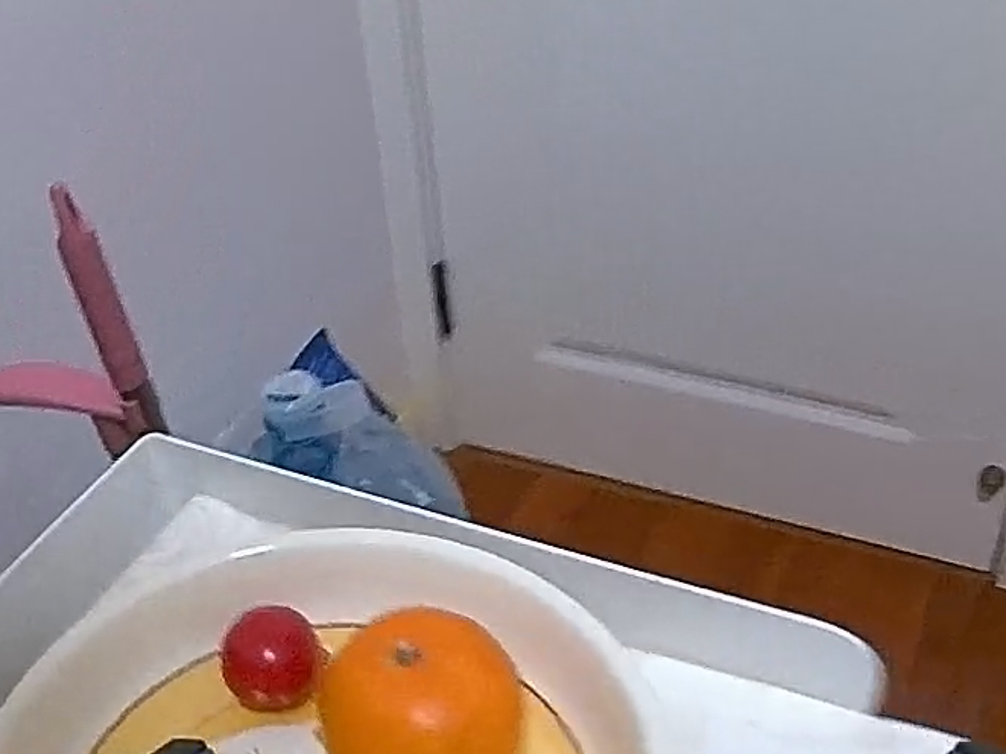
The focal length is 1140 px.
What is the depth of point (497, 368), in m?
1.515
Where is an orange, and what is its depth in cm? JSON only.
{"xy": [418, 700], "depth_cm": 29.7}
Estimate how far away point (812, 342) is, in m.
1.294
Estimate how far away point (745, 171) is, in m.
1.187
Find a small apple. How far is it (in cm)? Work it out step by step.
Location: (274, 657)
Endpoints: (272, 605), (272, 710)
Apparent size = 710 − 605 = 105 px
True size ≈ 3.2 cm
Depth = focal length × true size / apparent size = 1140 × 3.2 / 105 = 34.7 cm
